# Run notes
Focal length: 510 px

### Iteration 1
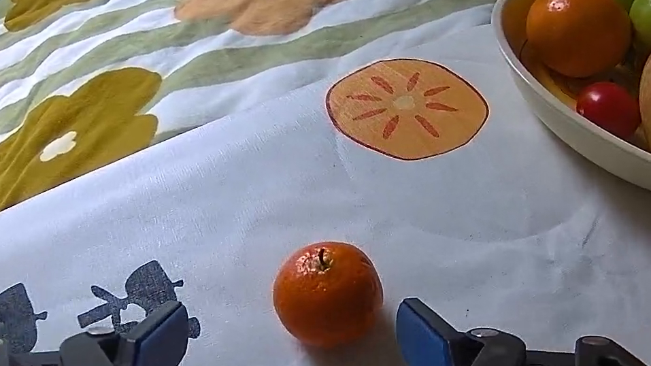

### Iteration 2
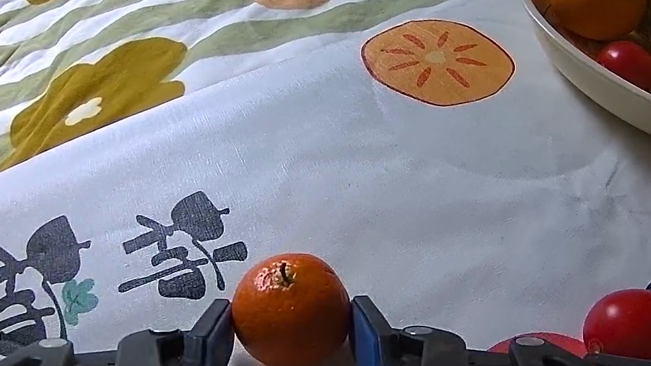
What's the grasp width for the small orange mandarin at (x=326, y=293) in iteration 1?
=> 3.6cm.
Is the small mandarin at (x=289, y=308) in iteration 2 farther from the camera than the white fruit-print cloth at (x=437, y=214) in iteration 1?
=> No.
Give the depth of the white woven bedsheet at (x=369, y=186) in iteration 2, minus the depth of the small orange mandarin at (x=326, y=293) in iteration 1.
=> 5.1cm.
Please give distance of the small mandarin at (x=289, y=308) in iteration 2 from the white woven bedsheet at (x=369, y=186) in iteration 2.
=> 8.9cm.
